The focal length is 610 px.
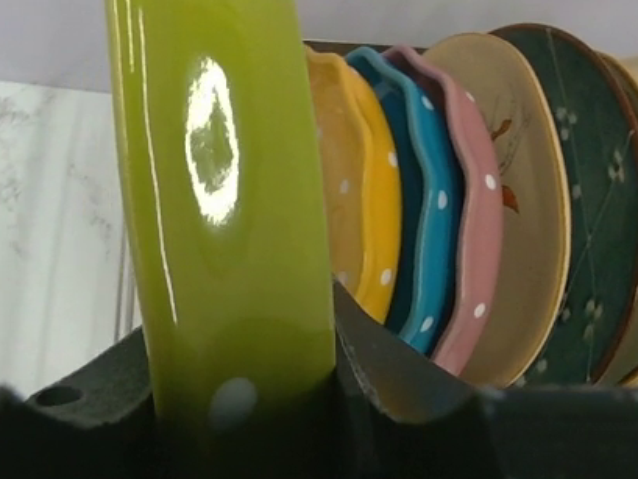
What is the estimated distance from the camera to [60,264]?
399 millimetres

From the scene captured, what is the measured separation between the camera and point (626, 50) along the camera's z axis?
1.432ft

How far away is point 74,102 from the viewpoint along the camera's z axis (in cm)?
45.8

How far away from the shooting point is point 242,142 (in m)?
0.076

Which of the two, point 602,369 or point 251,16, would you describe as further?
point 602,369

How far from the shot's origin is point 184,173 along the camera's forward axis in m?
0.073

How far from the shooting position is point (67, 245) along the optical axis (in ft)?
1.333

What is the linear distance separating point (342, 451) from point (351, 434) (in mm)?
11

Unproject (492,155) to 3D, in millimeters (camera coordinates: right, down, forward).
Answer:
(72, -36, 259)

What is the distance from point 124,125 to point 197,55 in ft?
0.041

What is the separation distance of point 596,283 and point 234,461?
226 mm

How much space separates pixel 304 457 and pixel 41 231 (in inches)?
14.63

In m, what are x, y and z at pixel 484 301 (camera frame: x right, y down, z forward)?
(0.066, 0.025, 0.254)

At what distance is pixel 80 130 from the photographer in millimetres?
448

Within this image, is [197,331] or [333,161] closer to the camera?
[197,331]

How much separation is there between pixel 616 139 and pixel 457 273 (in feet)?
0.291

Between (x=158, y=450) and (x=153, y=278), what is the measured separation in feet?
0.065

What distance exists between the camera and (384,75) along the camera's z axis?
28.2cm

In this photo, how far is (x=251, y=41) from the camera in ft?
0.249

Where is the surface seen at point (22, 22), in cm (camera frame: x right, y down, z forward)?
(-20.8, -15.2, 40.2)

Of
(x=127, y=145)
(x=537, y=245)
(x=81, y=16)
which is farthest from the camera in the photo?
(x=81, y=16)

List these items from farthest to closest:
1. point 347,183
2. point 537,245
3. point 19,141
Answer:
1. point 19,141
2. point 537,245
3. point 347,183
